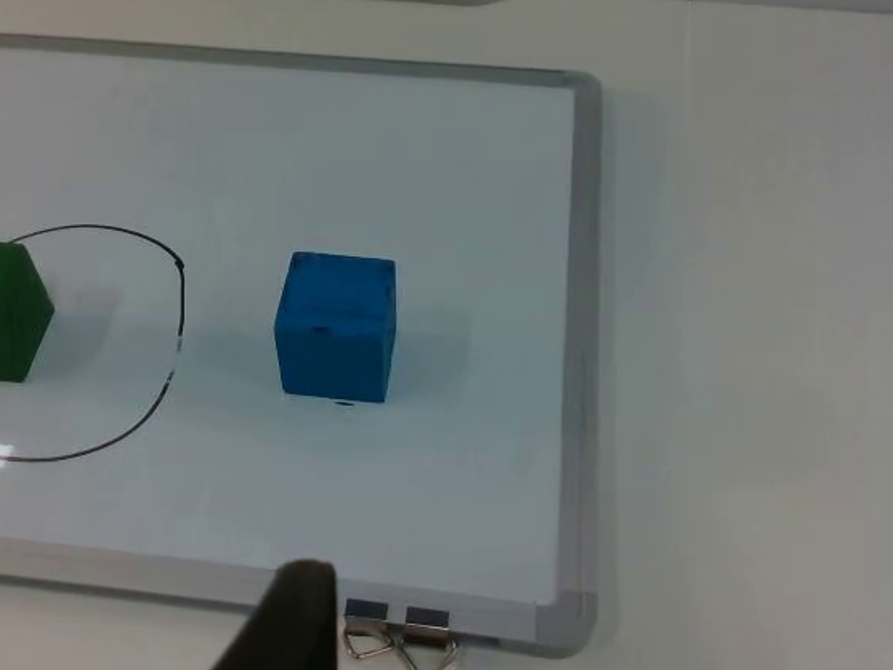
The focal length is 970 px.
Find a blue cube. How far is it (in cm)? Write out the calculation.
Position in the image: (335, 326)
Endpoints: (328, 397), (342, 255)
Apparent size = sqrt((342 - 328)^2 + (397 - 255)^2) = 143 px
Real size: about 6.7 cm
Distance = focal length * real size / apparent size = 970 * 6.7 / 143 = 45.4 cm
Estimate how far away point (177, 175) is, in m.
0.576
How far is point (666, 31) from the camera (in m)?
0.659
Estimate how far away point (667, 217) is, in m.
0.545
